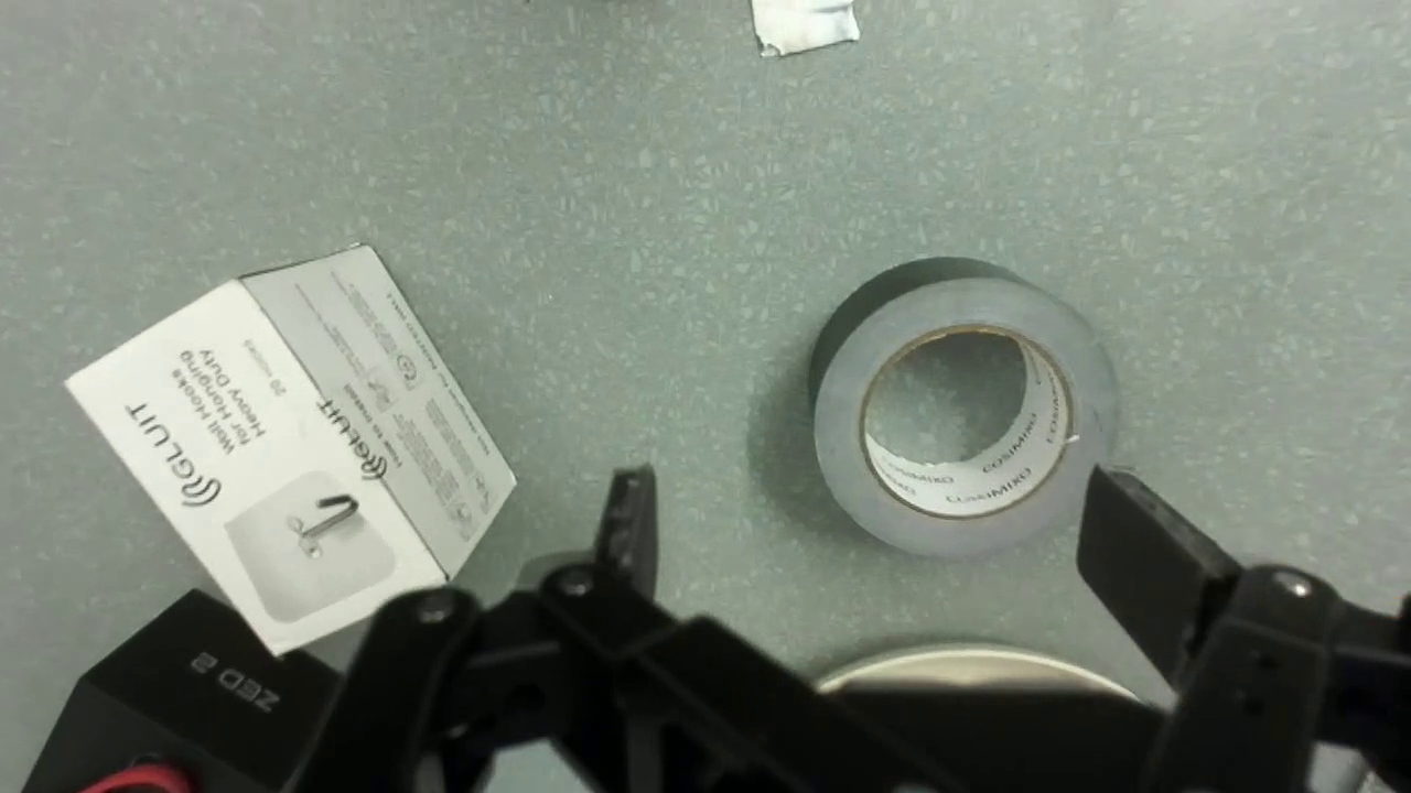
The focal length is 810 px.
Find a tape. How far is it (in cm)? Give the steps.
Location: (943, 508)
Edge pixels: (815, 422), (1115, 388)
Span in pixels = sqrt((1115 - 815)^2 + (422 - 388)^2) = 302 px
Actual span: about 11.4 cm
Distance from the camera = focal length * actual span / span in pixels = 810 * 11.4 / 302 = 30.6 cm
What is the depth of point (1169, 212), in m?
0.334
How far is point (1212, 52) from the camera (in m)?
0.315
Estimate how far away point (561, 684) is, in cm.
11.5
